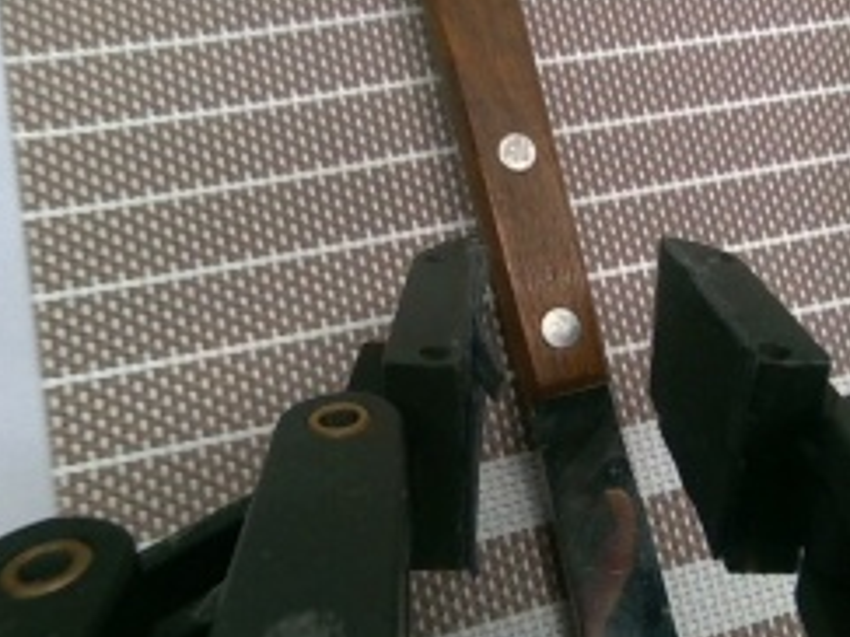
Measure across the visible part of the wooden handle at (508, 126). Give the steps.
Actual size ≈ 1.3 cm
Opposite edges: (458, 139), (547, 117)
Size in the image = √((547 − 458)² + (139 − 117)²) = 92 px
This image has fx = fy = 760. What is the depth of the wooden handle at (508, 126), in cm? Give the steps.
Distance from the camera = focal length × actual size / size in the image = 760 × 1.3 / 92 = 10.7 cm
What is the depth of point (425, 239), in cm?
12.5
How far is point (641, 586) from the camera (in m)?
0.100
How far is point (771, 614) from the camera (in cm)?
12.0
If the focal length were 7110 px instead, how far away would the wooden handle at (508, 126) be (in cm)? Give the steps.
Distance from the camera = focal length × actual size / size in the image = 7110 × 1.3 / 92 = 100.5 cm
